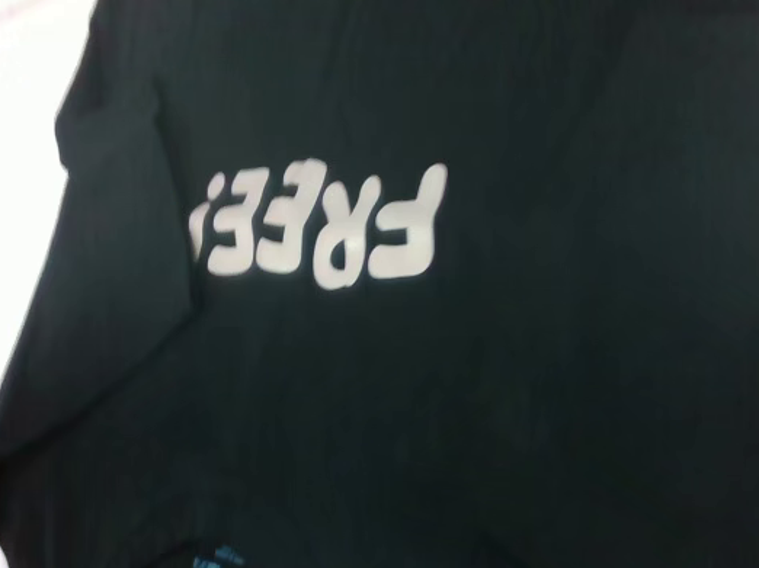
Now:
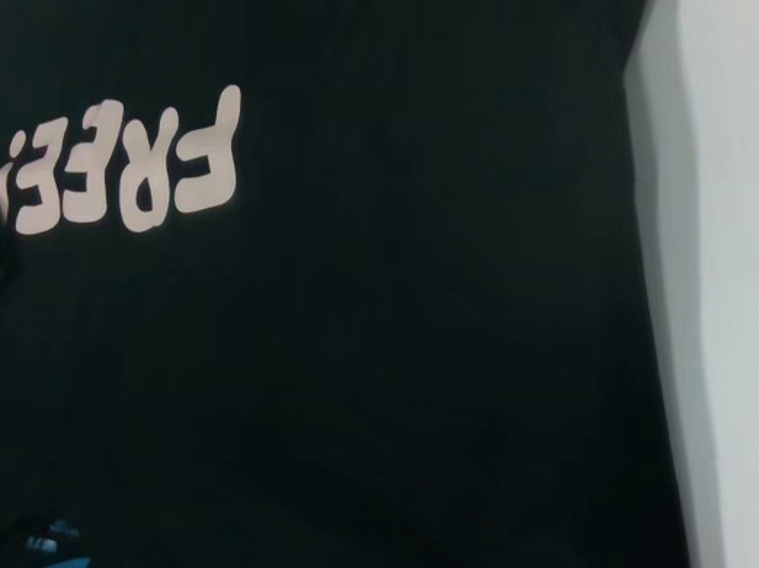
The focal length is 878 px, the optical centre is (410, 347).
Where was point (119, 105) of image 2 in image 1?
[323, 165]
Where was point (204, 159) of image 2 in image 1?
[403, 231]
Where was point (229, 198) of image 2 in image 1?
[423, 270]
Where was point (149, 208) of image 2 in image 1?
[341, 268]
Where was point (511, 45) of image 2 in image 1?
[734, 170]
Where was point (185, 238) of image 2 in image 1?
[375, 302]
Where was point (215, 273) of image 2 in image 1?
[404, 340]
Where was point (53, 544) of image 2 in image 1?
out of view
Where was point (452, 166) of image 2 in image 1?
[661, 277]
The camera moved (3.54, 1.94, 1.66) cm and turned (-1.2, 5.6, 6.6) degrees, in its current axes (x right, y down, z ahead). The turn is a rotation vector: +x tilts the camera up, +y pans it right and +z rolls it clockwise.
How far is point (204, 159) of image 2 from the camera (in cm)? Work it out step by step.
Match in image 1: (403, 231)
Lens distortion: small
Without the rotation = (403, 231) rotated by (1.2, -5.6, -6.6) degrees = (302, 218)
Shift in x = 302 − 204 = 98 px
Pixels from centre = 302 − 410 = -108 px
Depth = (focal length × move right − pixels from centre × move ahead) ÷ shift = (878 × 3.54 − (-108) × 1.66) ÷ 98 = (3108.12 − (-179.28)) ÷ 98 = 3287.4 ÷ 98 = 33.5 cm
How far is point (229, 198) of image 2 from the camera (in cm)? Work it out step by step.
Match in image 1: (423, 270)
Lens distortion: small
Without the rotation = (423, 270) rotated by (1.2, -5.6, -6.6) degrees = (327, 255)
Shift in x = 327 − 229 = 98 px
Pixels from centre = 327 − 410 = -83 px
Depth = (focal length × move right − pixels from centre × move ahead) ÷ shift = (878 × 3.54 − (-83) × 1.66) ÷ 98 = (3108.12 − (-137.78)) ÷ 98 = 3245.9 ÷ 98 = 33.1 cm
